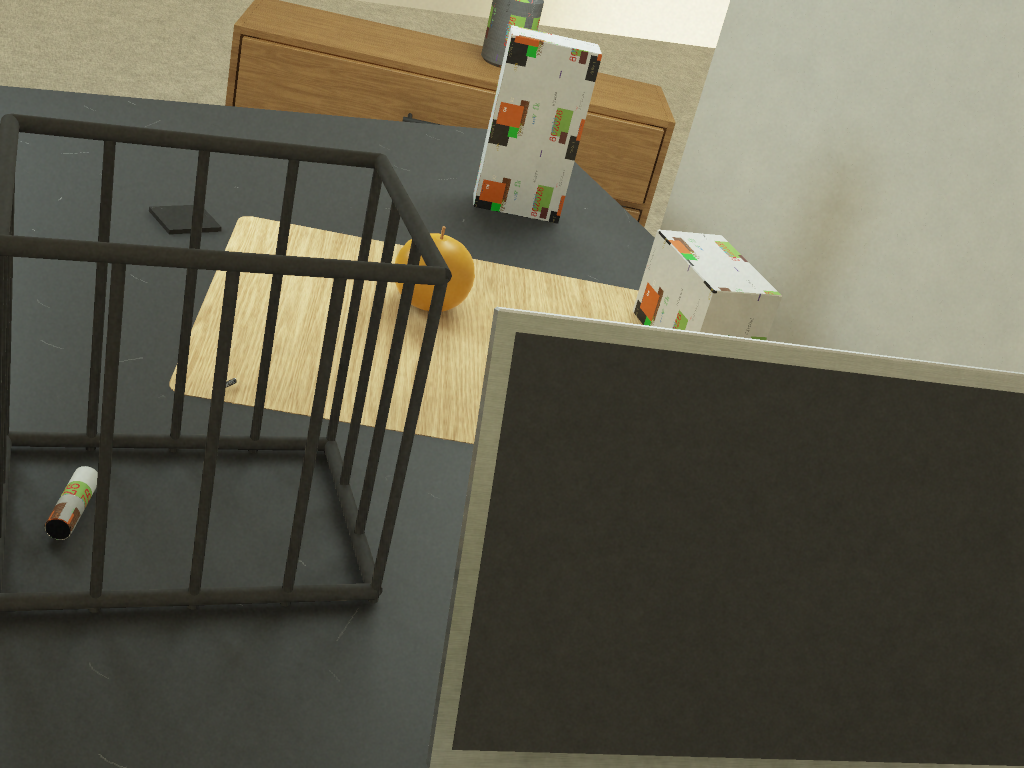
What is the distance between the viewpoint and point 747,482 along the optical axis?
55.4 centimetres

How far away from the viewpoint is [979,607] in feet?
1.962

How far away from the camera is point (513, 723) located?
551 mm

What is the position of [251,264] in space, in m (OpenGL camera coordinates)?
(-0.113, 0.052, -0.523)

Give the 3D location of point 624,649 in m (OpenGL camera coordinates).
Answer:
(0.052, -0.123, -0.557)

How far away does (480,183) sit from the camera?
117.2 cm

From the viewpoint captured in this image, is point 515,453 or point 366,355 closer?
point 515,453

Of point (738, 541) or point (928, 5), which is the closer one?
point (738, 541)

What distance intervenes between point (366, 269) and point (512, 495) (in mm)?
121

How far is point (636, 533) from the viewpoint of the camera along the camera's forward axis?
546mm

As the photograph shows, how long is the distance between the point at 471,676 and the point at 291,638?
0.119m

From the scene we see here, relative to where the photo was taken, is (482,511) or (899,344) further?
(899,344)

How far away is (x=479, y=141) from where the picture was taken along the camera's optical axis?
136.1cm

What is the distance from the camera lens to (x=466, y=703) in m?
0.543

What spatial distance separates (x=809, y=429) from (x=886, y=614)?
10.6 centimetres

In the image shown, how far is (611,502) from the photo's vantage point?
541 mm

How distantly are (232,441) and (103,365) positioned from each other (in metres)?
0.123
